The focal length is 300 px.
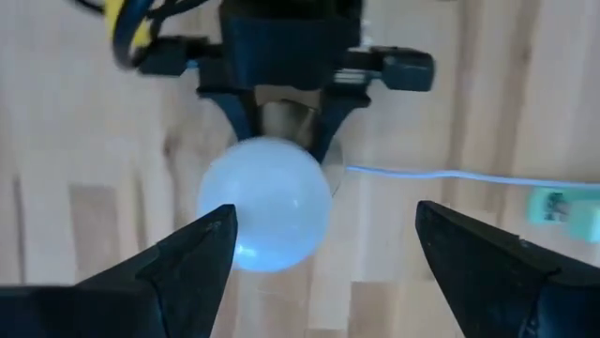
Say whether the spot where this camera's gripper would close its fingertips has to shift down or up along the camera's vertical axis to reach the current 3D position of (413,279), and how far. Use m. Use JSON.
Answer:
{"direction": "down", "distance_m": 0.086}

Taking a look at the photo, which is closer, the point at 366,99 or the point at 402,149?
the point at 366,99

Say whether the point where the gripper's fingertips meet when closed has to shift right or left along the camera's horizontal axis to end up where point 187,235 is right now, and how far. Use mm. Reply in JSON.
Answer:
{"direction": "left", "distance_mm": 40}

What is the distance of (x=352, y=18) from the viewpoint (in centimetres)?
12.1

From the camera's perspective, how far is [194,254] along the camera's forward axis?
7.3 centimetres

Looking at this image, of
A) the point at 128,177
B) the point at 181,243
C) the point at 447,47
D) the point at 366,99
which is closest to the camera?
the point at 181,243

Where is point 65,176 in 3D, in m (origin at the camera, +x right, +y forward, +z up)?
(-0.211, 0.272, -0.006)

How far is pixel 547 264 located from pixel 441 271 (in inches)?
1.29

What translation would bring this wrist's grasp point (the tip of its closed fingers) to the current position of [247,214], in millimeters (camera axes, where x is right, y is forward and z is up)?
(-32, 21, -1)

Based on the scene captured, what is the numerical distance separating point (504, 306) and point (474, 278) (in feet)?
0.033

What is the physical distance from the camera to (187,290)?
7.0 cm

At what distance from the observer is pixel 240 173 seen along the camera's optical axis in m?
0.130

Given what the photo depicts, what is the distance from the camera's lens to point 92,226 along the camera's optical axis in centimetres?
28.1

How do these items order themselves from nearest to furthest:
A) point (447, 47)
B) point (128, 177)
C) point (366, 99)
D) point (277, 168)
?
point (277, 168) → point (366, 99) → point (447, 47) → point (128, 177)

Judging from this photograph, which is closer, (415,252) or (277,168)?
(277,168)

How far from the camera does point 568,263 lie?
0.205 feet

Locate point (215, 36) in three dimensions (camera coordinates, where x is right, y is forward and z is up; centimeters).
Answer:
(-6.8, 24.7, 10.9)

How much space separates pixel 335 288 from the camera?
29.0 cm

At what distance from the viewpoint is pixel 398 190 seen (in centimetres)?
27.1

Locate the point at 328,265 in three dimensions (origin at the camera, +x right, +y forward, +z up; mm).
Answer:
(28, 286, -90)

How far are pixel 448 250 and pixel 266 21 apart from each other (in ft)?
0.335

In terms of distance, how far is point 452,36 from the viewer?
0.245m

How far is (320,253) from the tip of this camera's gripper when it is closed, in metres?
0.185

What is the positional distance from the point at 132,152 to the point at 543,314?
0.947 feet

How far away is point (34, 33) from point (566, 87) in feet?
1.457

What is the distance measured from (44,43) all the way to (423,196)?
1.142 feet

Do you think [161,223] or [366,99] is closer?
[366,99]
